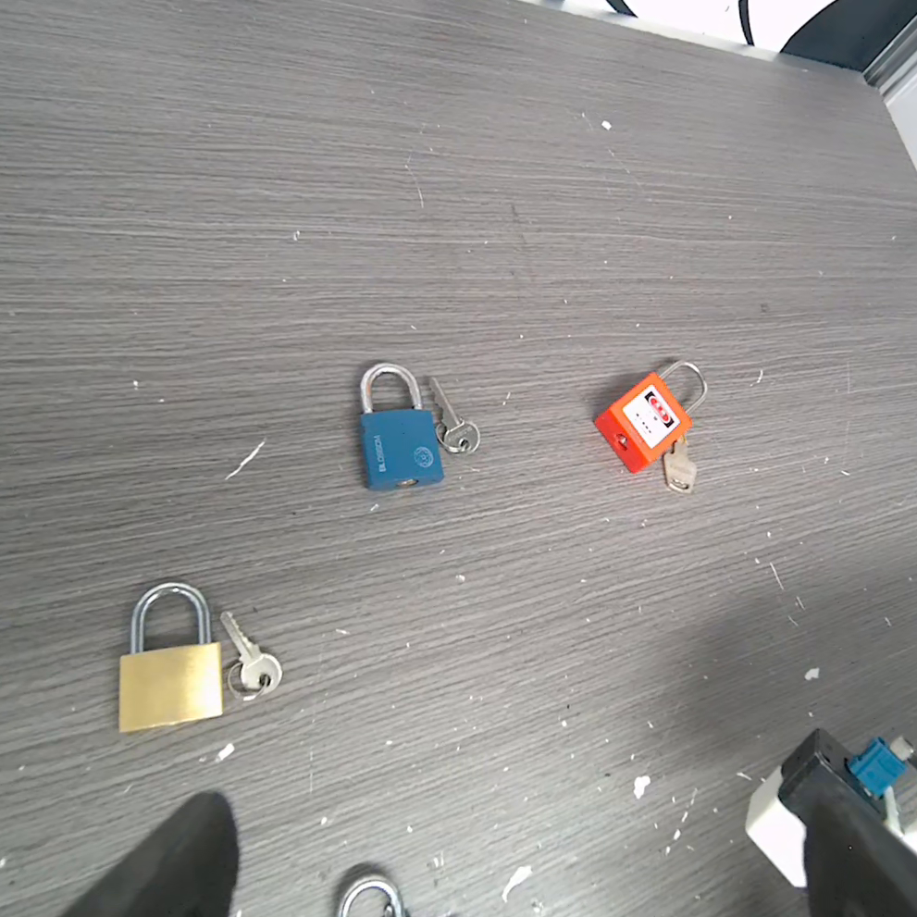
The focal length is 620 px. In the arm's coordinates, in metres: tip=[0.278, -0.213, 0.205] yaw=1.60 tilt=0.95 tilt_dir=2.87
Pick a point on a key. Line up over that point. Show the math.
Key: pixel (253, 676)
Spot straight below the gripper: (331, 802)
Offset right in the picture ≈ -0.037 m
Offset up in the picture ≈ 0.044 m
Picture right, in the arm's axes = (cos(yaw), sin(yaw)) = (cos(1.60), sin(1.60)) = (-0.029, 1.000)
Picture up, in the arm's axes = (-sin(yaw), cos(yaw)) = (-1.000, -0.029)
Move = offset right · picture right + offset up · picture up = -0.037 · (-0.029, 1.000) + 0.044 · (-1.000, -0.029) = (-0.043, -0.038) m
Goal = tip + move = (0.278, -0.213) + (-0.043, -0.038) = (0.235, -0.251) m
Distance to move = √((-0.043)² + (-0.038)²) = 0.057 m
Lined up to begin with (within 0.02 m)? 0.057 ≥ 0.02, so no
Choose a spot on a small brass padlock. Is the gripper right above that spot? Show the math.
Small brass padlock: pixel (172, 684)
Spot straight below the gripper: (331, 802)
Offset right in the picture ≈ -0.066 m
Offset up in the picture ≈ 0.040 m
Picture right, in the arm's axes = (cos(yaw), sin(yaw)) = (cos(1.60), sin(1.60)) = (-0.029, 1.000)
Picture up, in the arm's axes = (-sin(yaw), cos(yaw)) = (-1.000, -0.029)
Move = offset right · picture right + offset up · picture up = -0.066 · (-0.029, 1.000) + 0.040 · (-1.000, -0.029) = (-0.038, -0.067) m
Goal = tip + move = (0.278, -0.213) + (-0.038, -0.067) = (0.240, -0.280) m
Distance to move = √((-0.038)² + (-0.067)²) = 0.077 m
Lined up (within 0.02 m)? 0.077 ≥ 0.02, so no
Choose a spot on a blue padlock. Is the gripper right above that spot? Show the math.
Blue padlock: pixel (401, 449)
Spot straight below the gripper: (331, 802)
Offset right in the picture ≈ 0.015 m
Offset up in the picture ≈ 0.146 m
Picture right, in the arm's axes = (cos(yaw), sin(yaw)) = (cos(1.60), sin(1.60)) = (-0.029, 1.000)
Picture up, in the arm's axes = (-sin(yaw), cos(yaw)) = (-1.000, -0.029)
Move = offset right · picture right + offset up · picture up = 0.015 · (-0.029, 1.000) + 0.146 · (-1.000, -0.029) = (-0.146, 0.011) m
Goal = tip + move = (0.278, -0.213) + (-0.146, 0.011) = (0.132, -0.202) m
Distance to move = √((-0.146)² + 0.011²) = 0.146 m
Lined up (within 0.02 m)? 0.146 ≥ 0.02, so no
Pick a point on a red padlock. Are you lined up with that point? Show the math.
Red padlock: pixel (648, 418)
Spot straight below the gripper: (331, 802)
Offset right in the picture ≈ 0.158 m
Offset up in the picture ≈ 0.186 m
Picture right, in the arm's axes = (cos(yaw), sin(yaw)) = (cos(1.60), sin(1.60)) = (-0.029, 1.000)
Picture up, in the arm's axes = (-sin(yaw), cos(yaw)) = (-1.000, -0.029)
Move = offset right · picture right + offset up · picture up = 0.158 · (-0.029, 1.000) + 0.186 · (-1.000, -0.029) = (-0.191, 0.153) m
Goal = tip + move = (0.278, -0.213) + (-0.191, 0.153) = (0.087, -0.060) m
Distance to move = √((-0.191)² + 0.153²) = 0.245 m
Lined up (within 0.02 m)? 0.245 ≥ 0.02, so no
